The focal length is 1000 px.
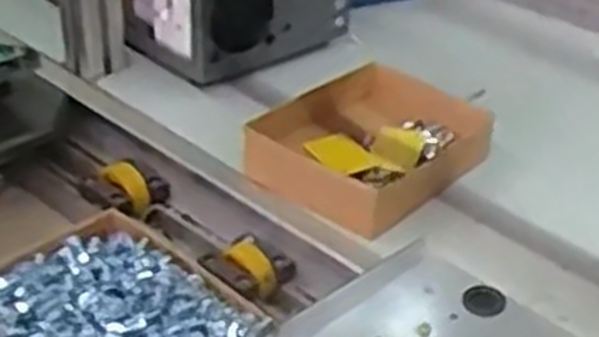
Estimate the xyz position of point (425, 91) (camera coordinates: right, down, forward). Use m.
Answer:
(0.109, -0.067, 0.864)

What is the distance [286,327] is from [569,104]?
49.9 centimetres

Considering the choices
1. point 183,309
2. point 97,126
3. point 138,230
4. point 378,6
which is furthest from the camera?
point 378,6

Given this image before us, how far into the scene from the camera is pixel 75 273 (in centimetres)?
74.8

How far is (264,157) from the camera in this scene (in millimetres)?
810

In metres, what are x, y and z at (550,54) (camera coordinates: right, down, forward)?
(0.263, -0.121, 1.039)

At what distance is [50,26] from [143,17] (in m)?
0.174

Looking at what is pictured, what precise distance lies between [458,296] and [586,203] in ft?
0.915

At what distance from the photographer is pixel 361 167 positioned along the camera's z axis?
2.674ft

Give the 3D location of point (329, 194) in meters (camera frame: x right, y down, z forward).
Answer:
(0.023, 0.020, 0.778)

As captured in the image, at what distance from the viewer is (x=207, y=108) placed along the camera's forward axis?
37.11 inches

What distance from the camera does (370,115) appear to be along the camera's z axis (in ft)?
2.895

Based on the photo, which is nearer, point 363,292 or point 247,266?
point 363,292

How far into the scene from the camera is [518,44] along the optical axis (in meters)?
1.064

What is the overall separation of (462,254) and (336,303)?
149 millimetres

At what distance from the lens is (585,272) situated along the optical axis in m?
0.734

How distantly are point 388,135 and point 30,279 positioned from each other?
0.294m

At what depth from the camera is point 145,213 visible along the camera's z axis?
0.844m

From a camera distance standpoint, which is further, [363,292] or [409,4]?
[409,4]

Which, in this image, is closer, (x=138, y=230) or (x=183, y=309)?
(x=183, y=309)

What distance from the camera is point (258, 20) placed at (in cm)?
91.0

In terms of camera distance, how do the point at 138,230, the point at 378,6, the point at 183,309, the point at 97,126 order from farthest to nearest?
the point at 378,6 > the point at 97,126 > the point at 138,230 > the point at 183,309

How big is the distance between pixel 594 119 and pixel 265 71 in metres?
0.314
